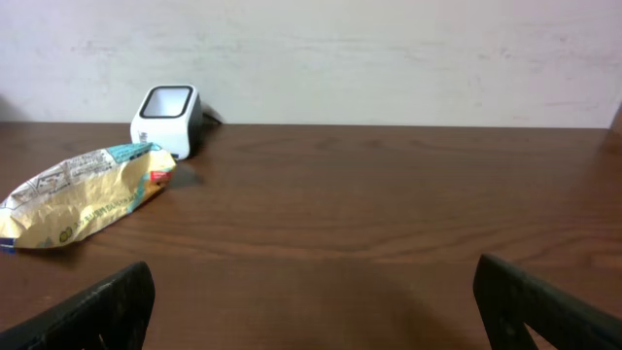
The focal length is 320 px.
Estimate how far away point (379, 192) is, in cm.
41.3
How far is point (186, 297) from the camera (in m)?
0.280
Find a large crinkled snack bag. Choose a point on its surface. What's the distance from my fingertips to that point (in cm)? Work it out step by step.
Where the fingertips would meet: pixel (307, 289), depth ~ 9.5 cm
Large crinkled snack bag: pixel (93, 188), depth ~ 34.6 cm
Ahead = object depth - fingertip depth = 34.6 - 9.5 = 25.1 cm
Right of the fingertips ~ -23.7 cm
Down from the fingertips ~ -1.9 cm
Total distance = sqrt(ahead**2 + right**2 + down**2) = sqrt(25.1**2 + (-23.7)**2 + (-1.9)**2) = 34.6 cm
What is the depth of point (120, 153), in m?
0.359
